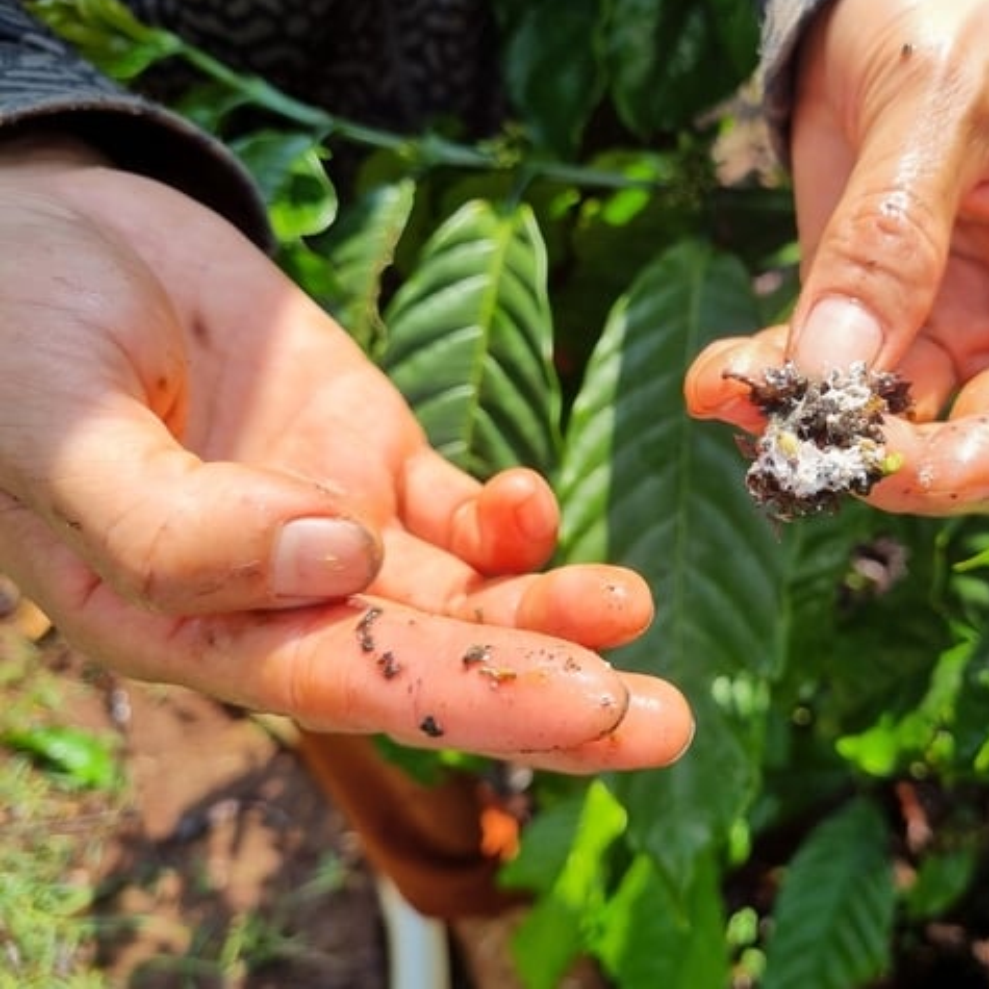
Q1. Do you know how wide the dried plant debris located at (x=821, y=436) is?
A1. 3 cm.

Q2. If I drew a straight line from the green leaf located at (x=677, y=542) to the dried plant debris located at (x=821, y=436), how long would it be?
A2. 9 cm.

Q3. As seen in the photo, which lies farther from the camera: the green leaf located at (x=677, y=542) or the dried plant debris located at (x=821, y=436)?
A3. The green leaf.

